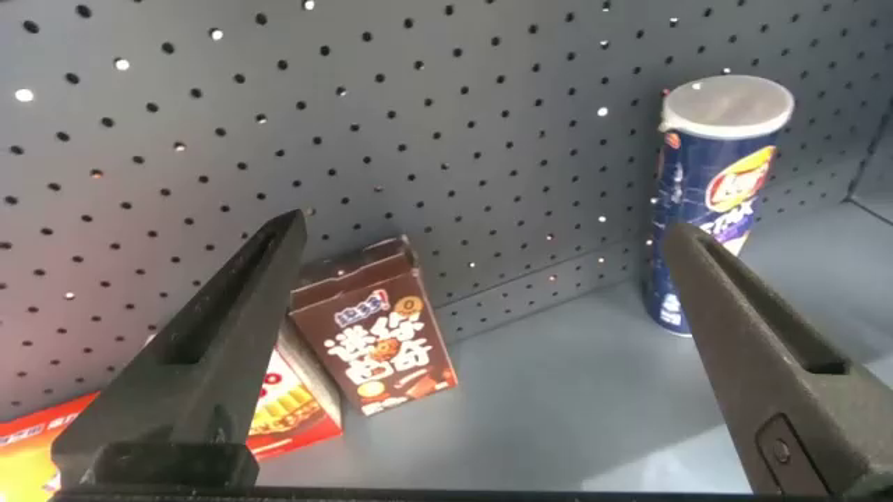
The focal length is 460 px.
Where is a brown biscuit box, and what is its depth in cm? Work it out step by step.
Location: (373, 342)
Edge pixels: (312, 350), (430, 309)
Apparent size = sqrt((430 - 312)^2 + (350 - 309)^2) = 125 px
Actual size: about 9.2 cm
Depth = focal length * actual size / apparent size = 460 * 9.2 / 125 = 33.9 cm
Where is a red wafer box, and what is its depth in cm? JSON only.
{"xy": [286, 405], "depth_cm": 35.4}
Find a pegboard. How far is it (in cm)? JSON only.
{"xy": [461, 126], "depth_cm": 31.3}
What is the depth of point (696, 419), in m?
0.35
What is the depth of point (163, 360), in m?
0.08
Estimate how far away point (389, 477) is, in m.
0.37
